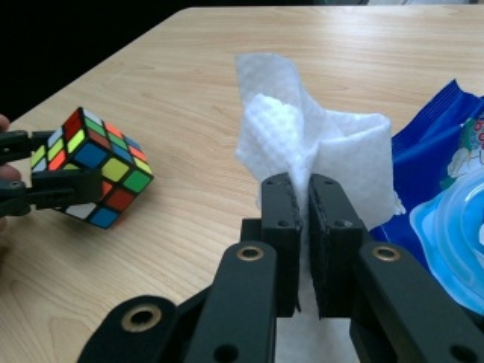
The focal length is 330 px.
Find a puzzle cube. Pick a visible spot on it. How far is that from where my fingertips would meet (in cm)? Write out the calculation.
Where the fingertips would meet: at (297, 200), depth ≈ 11.2 cm
Puzzle cube: at (88, 145), depth ≈ 21.5 cm
Ahead = object depth − fingertip depth = 21.5 − 11.2 = 10.3 cm
Right of the fingertips ≈ -12.9 cm
Down from the fingertips ≈ -3.0 cm
Total distance = √(ahead² + right² + down²) = √(10.3² + (-12.9)² + (-3.0)²) = 16.8 cm
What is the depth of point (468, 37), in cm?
32.5
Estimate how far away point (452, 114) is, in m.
0.200
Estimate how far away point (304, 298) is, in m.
0.102
